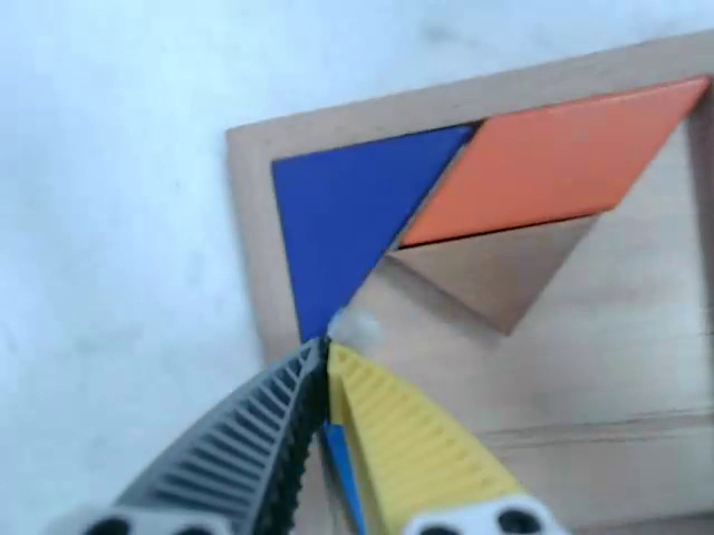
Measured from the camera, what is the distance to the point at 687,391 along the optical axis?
12.1 centimetres

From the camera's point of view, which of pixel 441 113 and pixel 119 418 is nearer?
pixel 441 113

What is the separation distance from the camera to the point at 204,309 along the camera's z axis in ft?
0.437

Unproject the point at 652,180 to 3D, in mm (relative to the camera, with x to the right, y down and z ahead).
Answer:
(69, -21, 119)

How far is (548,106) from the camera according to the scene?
0.114 m

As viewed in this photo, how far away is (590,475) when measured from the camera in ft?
0.408

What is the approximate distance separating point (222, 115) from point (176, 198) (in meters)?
0.025

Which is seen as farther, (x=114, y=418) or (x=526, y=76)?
(x=114, y=418)

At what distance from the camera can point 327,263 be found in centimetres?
12.1

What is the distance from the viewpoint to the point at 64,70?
0.134 metres

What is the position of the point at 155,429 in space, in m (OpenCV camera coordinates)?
(-0.054, 0.043, 0.136)

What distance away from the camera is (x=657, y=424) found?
4.80 inches

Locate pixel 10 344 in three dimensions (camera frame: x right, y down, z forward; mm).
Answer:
(-96, 21, 139)

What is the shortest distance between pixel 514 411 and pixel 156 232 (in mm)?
103

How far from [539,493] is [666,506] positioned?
0.030m

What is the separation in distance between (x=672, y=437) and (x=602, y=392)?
1.9cm

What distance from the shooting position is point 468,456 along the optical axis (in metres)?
0.087

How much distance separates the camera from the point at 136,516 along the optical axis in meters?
0.072

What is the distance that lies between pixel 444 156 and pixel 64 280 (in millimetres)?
105

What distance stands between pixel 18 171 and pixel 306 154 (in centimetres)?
8.1
